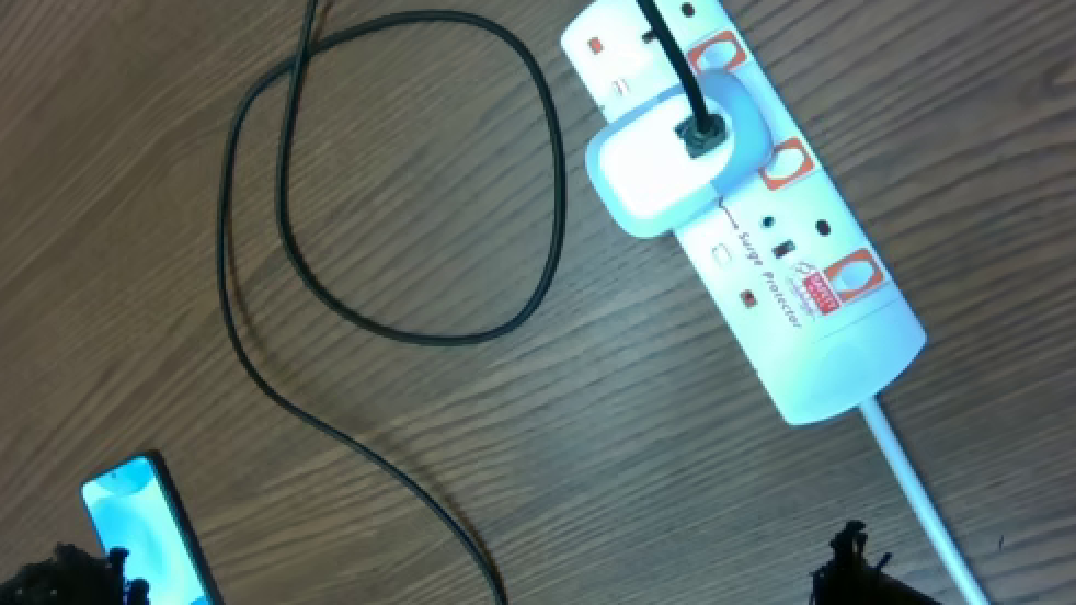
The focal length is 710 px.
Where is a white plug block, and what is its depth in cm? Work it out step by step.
Location: (825, 325)
Endpoints: (597, 0), (856, 407)
Size in pixels = √((856 - 597)² + (407 - 0)²) = 482 px
Actual size ≈ 20.7 cm
Distance = focal length × actual size / size in pixels = 710 × 20.7 / 482 = 30.5 cm
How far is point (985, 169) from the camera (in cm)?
28.9
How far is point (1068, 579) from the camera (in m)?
0.29
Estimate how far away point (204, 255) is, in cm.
43.7
